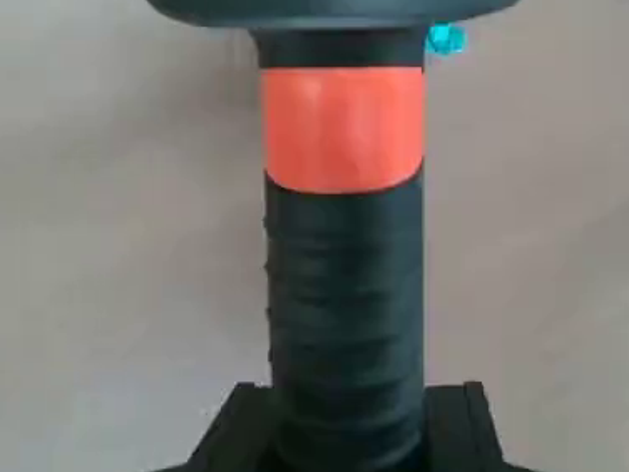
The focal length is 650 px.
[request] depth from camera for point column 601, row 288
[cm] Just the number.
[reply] 31.6
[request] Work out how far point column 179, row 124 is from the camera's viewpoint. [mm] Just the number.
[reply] 254
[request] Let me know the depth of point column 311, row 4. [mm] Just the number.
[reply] 75
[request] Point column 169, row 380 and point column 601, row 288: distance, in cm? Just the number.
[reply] 21.1
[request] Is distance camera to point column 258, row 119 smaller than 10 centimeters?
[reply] nope
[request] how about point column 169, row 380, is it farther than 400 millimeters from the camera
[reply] nope
